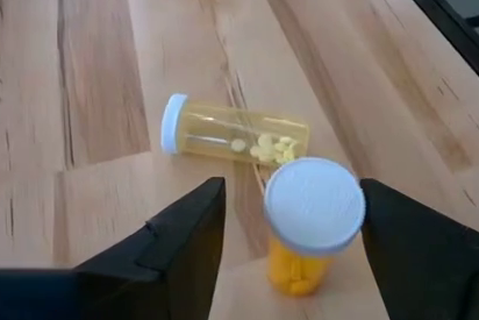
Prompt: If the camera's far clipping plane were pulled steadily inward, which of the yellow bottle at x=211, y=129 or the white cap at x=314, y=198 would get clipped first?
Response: the yellow bottle

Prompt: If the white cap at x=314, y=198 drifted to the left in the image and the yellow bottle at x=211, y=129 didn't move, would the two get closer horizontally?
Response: yes

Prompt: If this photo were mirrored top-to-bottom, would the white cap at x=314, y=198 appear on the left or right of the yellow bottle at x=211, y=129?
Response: right

